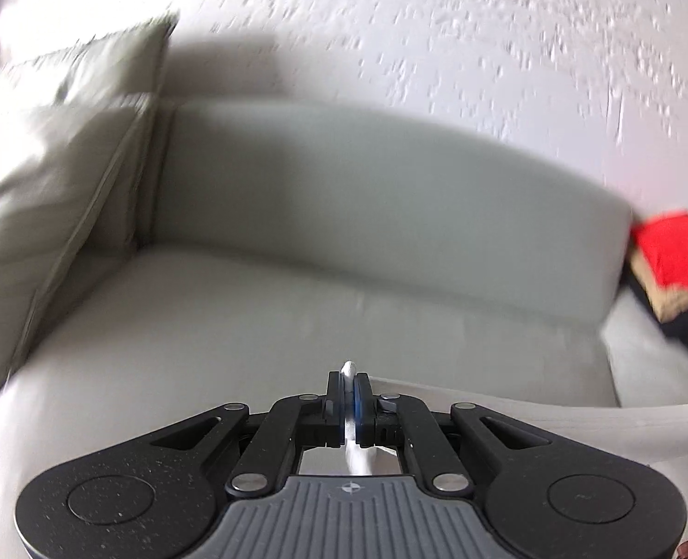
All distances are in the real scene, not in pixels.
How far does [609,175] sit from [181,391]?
86.0cm

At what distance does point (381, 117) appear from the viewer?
0.545 m

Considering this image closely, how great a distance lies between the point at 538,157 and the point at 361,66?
39.6 cm

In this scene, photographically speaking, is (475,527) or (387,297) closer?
(475,527)

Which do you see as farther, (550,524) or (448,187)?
(448,187)

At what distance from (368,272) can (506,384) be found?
11.33 inches

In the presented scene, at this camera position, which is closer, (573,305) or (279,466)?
(279,466)

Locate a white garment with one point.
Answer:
(536,419)

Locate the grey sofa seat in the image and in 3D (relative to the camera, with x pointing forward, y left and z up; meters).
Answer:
(211, 325), at (0.423, 0.174, -0.059)

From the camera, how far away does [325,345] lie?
1.383 ft

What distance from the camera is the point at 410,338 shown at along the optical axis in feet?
1.483

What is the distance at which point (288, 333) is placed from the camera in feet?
1.411

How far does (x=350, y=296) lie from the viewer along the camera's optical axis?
51.0cm

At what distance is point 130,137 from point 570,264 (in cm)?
78.6

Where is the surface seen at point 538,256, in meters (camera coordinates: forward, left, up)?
(0.537, -0.342, 0.045)

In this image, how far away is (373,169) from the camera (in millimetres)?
552

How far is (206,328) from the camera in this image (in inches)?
16.37

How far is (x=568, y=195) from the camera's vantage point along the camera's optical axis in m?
0.513

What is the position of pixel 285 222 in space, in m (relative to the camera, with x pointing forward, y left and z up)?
(0.584, 0.101, 0.099)

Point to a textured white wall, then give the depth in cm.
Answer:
(396, 43), 53.6 cm

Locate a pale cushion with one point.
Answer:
[58,177]
